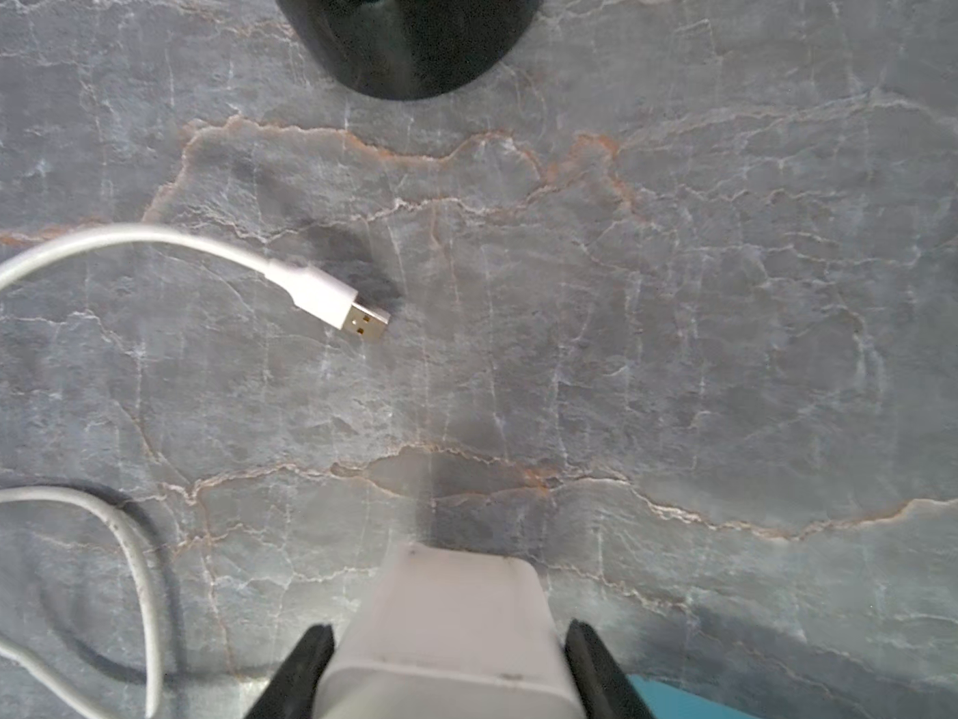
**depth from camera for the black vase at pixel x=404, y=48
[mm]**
131 millimetres

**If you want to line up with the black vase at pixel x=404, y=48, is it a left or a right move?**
Left

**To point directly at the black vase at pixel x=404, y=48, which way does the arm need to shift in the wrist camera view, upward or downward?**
Up

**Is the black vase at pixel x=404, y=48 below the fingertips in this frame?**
No

